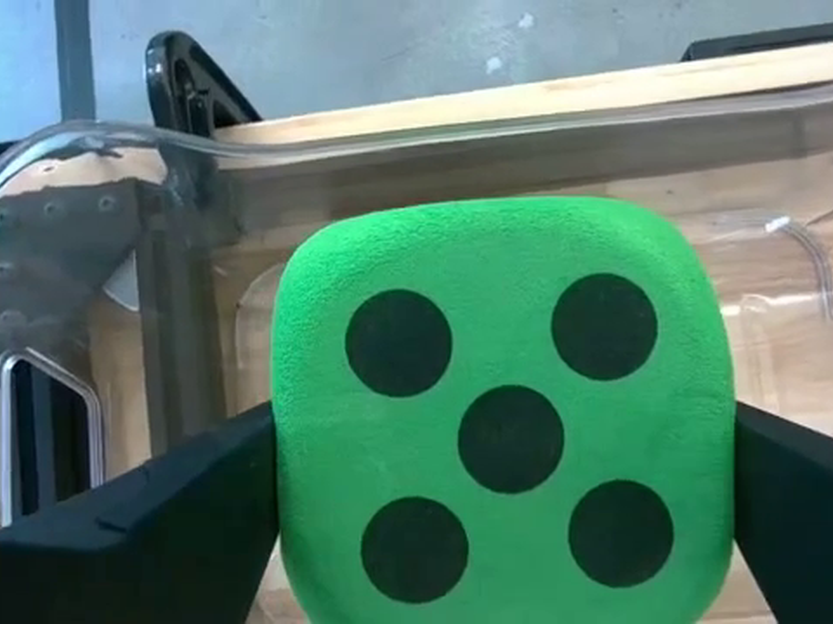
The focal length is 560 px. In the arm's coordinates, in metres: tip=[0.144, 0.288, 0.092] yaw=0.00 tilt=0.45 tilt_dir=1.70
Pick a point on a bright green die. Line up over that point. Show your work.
Bright green die: at (502, 409)
Spot straight below the gripper: (502, 415)
Gap right in the picture ≈ -0.001 m
Gap up in the picture ≈ 0.003 m
Picture right, in the arm's axes = (cos(yaw), sin(yaw)) = (cos(0.00), sin(0.00)) = (1.000, 0.000)
Picture up, in the arm's axes = (-sin(yaw), cos(yaw)) = (0.000, 1.000)
Move = gap right × picture right + gap up × picture up = -0.001 × (1.000, 0.000) + 0.003 × (0.000, 1.000) = (-0.001, 0.003) m
New position = tip + move = (0.144, 0.288) + (-0.001, 0.003) = (0.143, 0.291) m
Distance to move = √((-0.001)² + 0.003²) = 0.003 m
Already lined up (within 0.02 m)? 0.003 < 0.02, so yes
